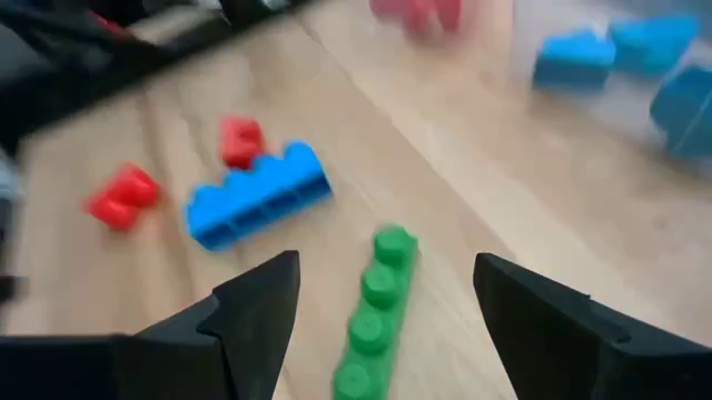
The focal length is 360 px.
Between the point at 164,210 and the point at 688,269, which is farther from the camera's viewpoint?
the point at 164,210

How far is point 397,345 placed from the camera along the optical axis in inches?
10.02

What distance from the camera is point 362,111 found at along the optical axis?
41.4 centimetres

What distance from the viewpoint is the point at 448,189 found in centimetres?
32.7

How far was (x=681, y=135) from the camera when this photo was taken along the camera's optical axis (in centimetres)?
26.3

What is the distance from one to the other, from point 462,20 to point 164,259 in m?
0.462

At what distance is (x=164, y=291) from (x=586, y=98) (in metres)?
0.446

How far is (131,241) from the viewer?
0.374 metres

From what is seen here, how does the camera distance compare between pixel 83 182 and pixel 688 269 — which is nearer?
pixel 688 269

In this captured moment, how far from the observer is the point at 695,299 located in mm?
235

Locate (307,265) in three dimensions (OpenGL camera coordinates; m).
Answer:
(-0.045, -0.056, -0.313)

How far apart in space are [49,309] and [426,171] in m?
0.391

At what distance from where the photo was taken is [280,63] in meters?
0.515

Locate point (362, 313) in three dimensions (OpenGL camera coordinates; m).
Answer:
(0.002, -0.076, -0.240)

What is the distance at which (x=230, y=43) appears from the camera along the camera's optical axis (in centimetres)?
58.1

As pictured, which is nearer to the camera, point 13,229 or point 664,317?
point 664,317

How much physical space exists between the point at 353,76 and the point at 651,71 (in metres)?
0.310

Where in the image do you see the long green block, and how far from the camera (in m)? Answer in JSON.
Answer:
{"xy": [376, 300], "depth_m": 0.247}
